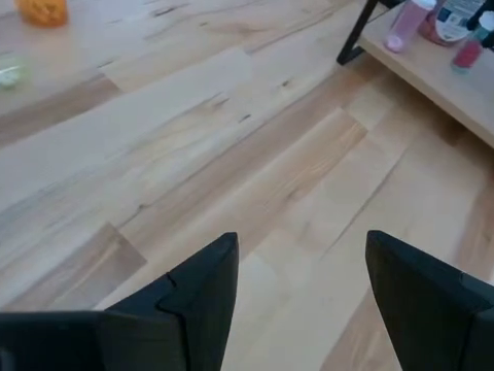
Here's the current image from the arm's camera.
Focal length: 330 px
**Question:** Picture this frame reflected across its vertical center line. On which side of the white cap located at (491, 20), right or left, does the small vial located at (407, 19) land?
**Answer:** Right.

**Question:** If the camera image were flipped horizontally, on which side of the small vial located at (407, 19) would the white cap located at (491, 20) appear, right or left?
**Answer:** Left.

